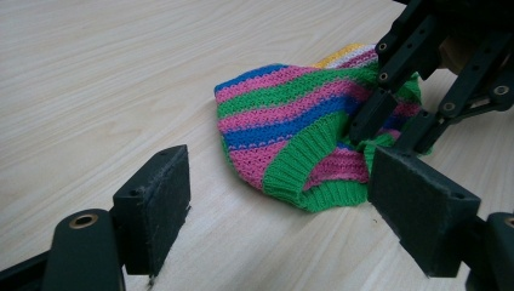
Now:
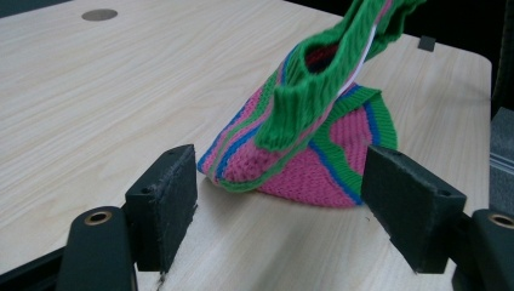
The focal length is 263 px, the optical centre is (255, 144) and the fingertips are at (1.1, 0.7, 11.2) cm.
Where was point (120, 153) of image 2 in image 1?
[171, 93]
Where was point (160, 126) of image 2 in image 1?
[207, 76]
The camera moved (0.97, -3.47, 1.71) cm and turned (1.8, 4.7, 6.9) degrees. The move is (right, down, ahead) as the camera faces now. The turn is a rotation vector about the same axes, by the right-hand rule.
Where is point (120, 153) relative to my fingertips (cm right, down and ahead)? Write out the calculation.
In image 1: (171, 93)
Lens distortion: small
With the camera's turn undone = (171, 93) rotated by (-1.8, -4.7, -6.9) degrees = (142, 112)
Disparity in y = 112 - 153 = -41 px
Pixels from centre = 112 - 144 = -32 px
Depth = (focal length * move down - pixels from centre * move ahead) / disparity = (263 * (-3.47) - (-32) * 1.71) / (-41) = (-912.61 - (-54.72)) / (-41) = -857.89 / (-41) = 20.9 cm
Right of the camera = (x - centre x) * depth / focal length = (120 - 255) * 20.9 / 263 = -10.7 cm
Down from the camera = (y - centre y) * depth / focal length = (153 - 144) * 20.9 / 263 = 0.7 cm
Offset = (right, down, depth) - fingertips = (-10.7, 0.7, 20.9) - (1.1, 0.7, 11.2) = (-11.8, 0.0, 9.7) cm
Between the fingers? no
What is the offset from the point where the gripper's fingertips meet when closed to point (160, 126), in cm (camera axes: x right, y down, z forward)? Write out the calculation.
In image 1: (207, 76)
Lens distortion: small
With the camera's turn undone = (207, 76) rotated by (-1.8, -4.7, -6.9) degrees = (177, 91)
Disparity in y = 91 - 126 = -35 px
Pixels from centre = 91 - 144 = -53 px
Depth = (focal length * move down - pixels from centre * move ahead) / disparity = (263 * (-3.47) - (-53) * 1.71) / (-35) = (-912.61 - (-90.63)) / (-35) = -821.98 / (-35) = 23.5 cm
Right of the camera = (x - centre x) * depth / focal length = (160 - 255) * 23.5 / 263 = -8.5 cm
Down from the camera = (y - centre y) * depth / focal length = (126 - 144) * 23.5 / 263 = -1.6 cm
Offset = (right, down, depth) - fingertips = (-8.5, -1.6, 23.5) - (1.1, 0.7, 11.2) = (-9.6, -2.3, 12.3) cm
Between the fingers? no
